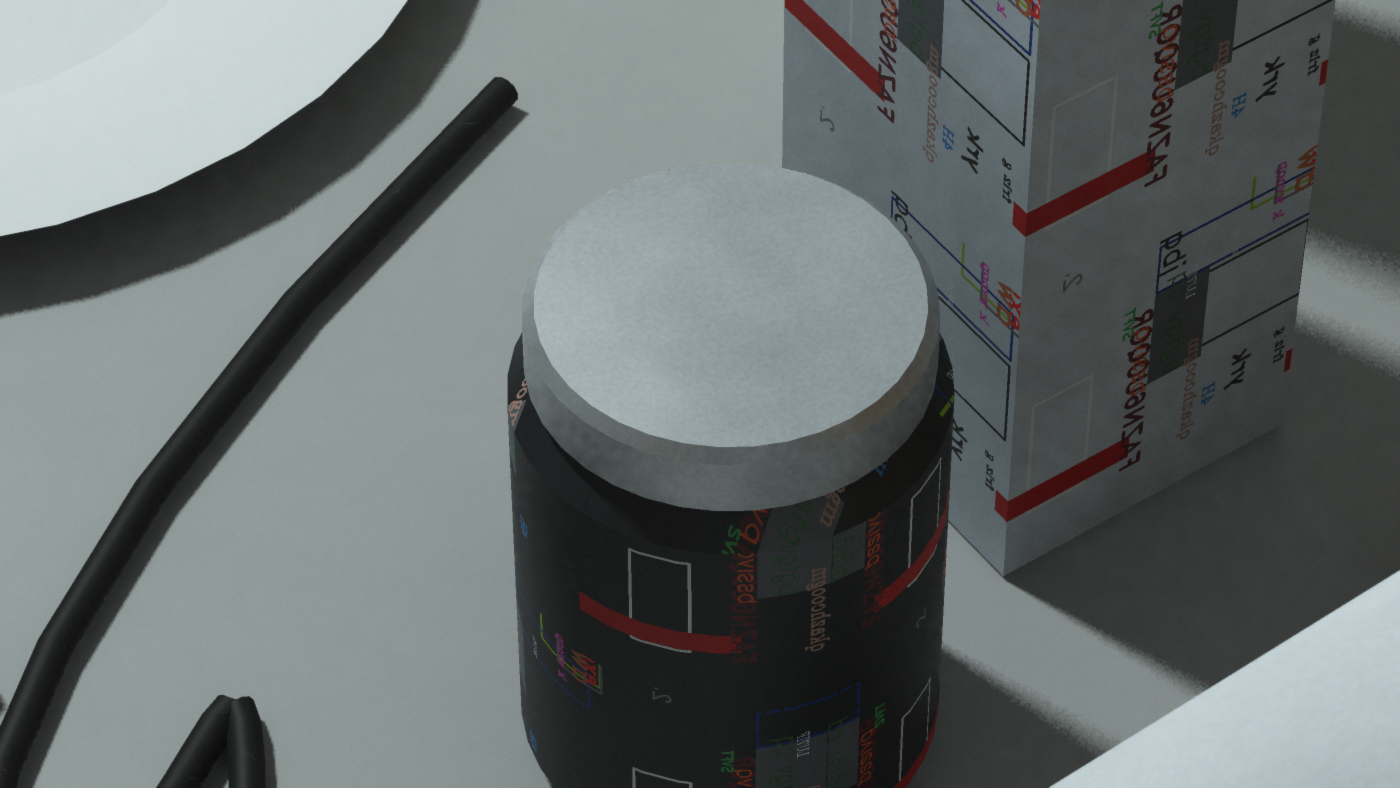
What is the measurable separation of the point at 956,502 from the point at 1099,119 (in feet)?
0.337

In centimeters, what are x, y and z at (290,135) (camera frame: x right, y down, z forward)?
(-8.1, -5.1, 98.0)

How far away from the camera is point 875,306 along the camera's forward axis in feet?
2.624

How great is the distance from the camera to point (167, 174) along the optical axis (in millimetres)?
952

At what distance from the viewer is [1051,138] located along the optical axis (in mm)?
822

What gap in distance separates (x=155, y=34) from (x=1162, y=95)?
246 mm

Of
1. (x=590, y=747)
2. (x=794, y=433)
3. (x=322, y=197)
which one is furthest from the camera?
(x=322, y=197)

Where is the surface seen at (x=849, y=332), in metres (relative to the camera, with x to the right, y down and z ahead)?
(0.024, -0.010, 0.796)

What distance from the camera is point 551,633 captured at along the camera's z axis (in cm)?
82.9

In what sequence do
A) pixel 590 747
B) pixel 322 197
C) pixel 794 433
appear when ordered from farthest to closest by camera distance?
pixel 322 197
pixel 590 747
pixel 794 433

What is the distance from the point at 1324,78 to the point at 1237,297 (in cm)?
4.8

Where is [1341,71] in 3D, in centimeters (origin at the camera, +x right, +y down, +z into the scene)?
(12.9, -6.5, 99.2)

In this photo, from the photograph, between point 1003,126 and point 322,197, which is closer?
point 1003,126

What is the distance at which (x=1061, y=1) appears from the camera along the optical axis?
2.623 ft

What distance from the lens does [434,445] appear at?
3.030ft

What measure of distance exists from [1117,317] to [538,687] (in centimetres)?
12.2

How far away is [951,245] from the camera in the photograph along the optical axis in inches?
33.87

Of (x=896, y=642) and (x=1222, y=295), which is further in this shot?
(x=1222, y=295)

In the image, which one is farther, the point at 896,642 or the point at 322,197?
the point at 322,197

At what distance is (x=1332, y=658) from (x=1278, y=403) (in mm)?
495

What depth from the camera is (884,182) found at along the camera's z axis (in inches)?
34.31

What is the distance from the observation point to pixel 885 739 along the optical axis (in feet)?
2.764
